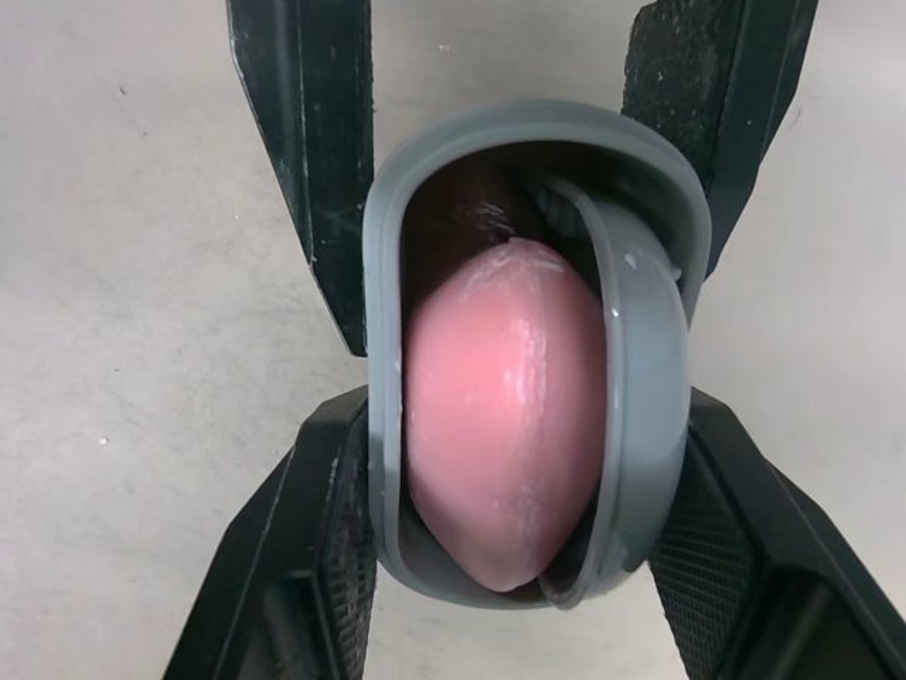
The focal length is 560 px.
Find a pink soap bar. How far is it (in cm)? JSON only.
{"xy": [504, 343], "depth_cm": 6.0}
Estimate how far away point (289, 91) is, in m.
0.06
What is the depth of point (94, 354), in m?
0.14
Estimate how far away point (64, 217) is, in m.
0.13
